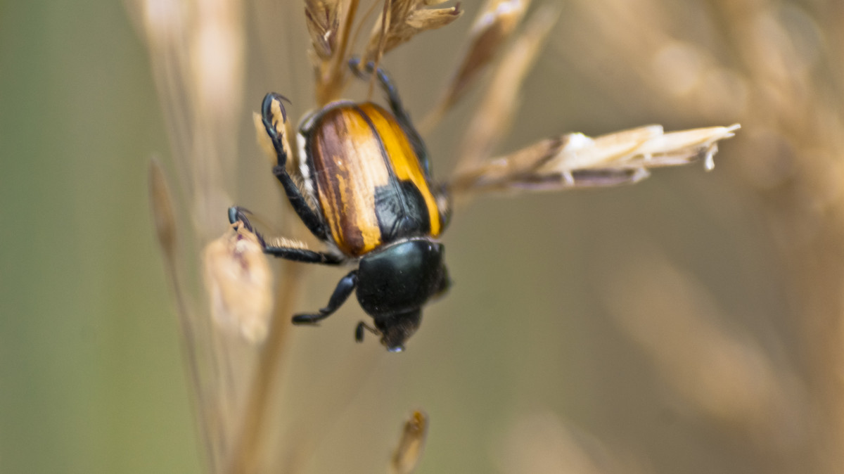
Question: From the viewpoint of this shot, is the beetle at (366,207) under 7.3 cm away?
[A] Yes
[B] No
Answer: A

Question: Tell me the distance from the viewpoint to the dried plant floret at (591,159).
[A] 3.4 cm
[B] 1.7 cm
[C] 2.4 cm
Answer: A

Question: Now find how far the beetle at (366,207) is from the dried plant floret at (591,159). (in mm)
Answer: 12 mm

